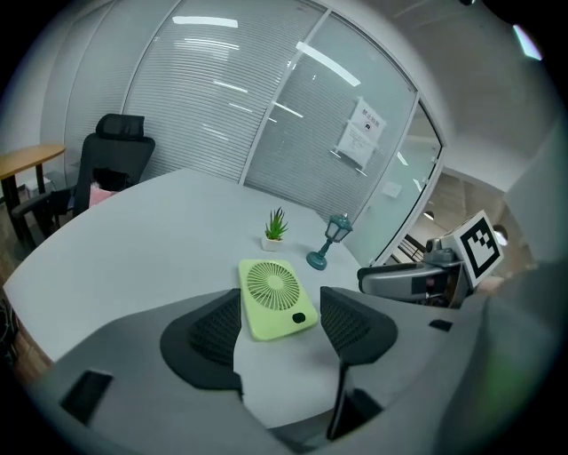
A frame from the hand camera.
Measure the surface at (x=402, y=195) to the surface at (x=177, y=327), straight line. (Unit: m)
2.35 m

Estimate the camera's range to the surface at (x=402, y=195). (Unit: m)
1.52 m

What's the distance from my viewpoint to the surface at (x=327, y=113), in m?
0.73 m

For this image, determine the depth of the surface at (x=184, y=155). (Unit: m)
0.70 m

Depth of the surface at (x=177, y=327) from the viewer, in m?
0.04 m

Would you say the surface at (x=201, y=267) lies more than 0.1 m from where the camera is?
yes

